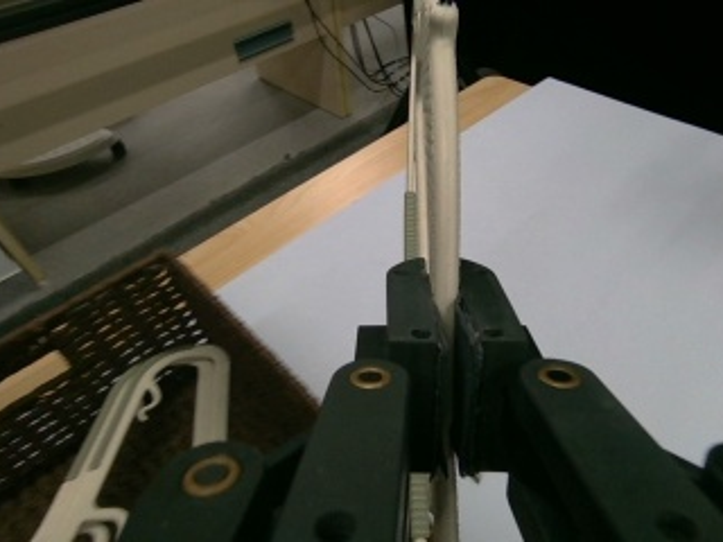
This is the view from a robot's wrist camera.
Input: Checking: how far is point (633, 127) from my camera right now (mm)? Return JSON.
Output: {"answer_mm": 616}
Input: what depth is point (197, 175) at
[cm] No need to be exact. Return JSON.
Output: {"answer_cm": 171}
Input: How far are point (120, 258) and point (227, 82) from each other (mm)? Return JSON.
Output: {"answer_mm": 1089}
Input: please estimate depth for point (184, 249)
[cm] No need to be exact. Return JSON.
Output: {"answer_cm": 145}
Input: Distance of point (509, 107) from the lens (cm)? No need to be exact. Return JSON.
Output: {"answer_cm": 68}
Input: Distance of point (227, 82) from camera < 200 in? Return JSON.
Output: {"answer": true}
